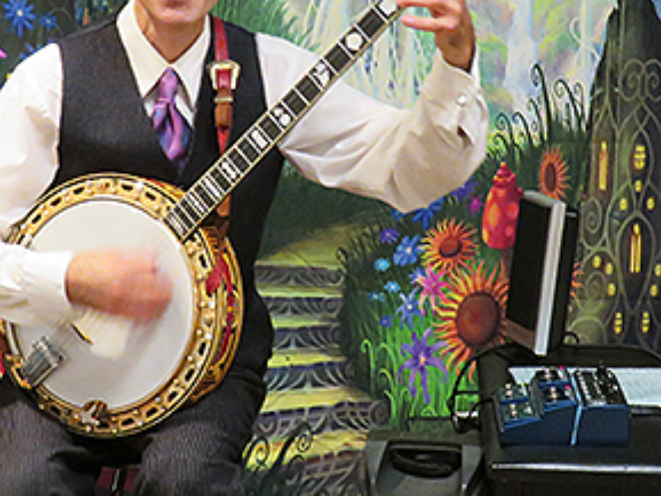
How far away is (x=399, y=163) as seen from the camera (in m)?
2.64

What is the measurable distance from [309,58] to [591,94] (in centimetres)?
81

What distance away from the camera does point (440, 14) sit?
2.40 metres

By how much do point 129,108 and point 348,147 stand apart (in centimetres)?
43

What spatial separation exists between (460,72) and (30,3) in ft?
3.89

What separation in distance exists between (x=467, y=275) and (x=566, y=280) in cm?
55

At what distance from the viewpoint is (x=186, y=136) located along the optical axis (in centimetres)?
258

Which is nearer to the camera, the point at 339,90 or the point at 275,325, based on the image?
the point at 339,90

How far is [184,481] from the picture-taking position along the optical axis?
2.32 meters

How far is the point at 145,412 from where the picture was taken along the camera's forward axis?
2.44 metres

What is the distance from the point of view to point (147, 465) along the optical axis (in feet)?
7.77

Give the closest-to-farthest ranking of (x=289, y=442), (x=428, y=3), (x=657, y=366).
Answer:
(x=428, y=3)
(x=657, y=366)
(x=289, y=442)

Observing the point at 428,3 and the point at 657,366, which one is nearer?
the point at 428,3

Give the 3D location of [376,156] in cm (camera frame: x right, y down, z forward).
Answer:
(8, -17, 268)

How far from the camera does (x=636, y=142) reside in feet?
10.7

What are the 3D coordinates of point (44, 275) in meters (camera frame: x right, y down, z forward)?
(-0.47, 0.04, 2.37)

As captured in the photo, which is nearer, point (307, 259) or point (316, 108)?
point (316, 108)

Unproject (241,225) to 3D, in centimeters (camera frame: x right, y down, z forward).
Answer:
(-16, -4, 266)

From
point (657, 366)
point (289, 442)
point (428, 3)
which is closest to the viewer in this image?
point (428, 3)

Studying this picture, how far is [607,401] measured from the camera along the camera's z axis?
236 cm

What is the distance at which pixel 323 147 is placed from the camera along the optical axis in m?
2.75

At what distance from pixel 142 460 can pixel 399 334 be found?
103cm

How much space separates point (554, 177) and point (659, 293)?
36cm
